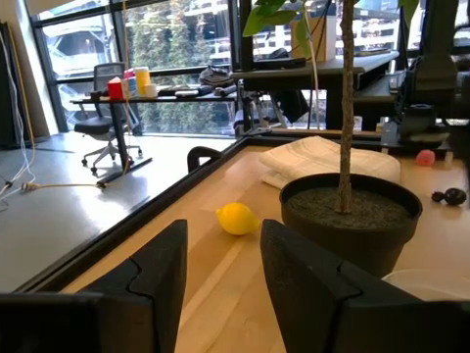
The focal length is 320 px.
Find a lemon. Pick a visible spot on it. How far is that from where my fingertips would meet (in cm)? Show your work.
Where the fingertips would meet: pixel (227, 235), depth ≈ 11.0 cm
Lemon: pixel (236, 220), depth ≈ 42.0 cm
Forward = object depth - fingertip depth = 42.0 - 11.0 = 31.0 cm
Right of the fingertips ≈ 4.1 cm
Down from the fingertips ≈ 3.4 cm
Distance = √(forward² + right² + down²) = √(31.0² + 4.1² + 3.4²) = 31.5 cm
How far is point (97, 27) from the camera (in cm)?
379.4
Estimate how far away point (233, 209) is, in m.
0.428
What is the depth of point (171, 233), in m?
0.090
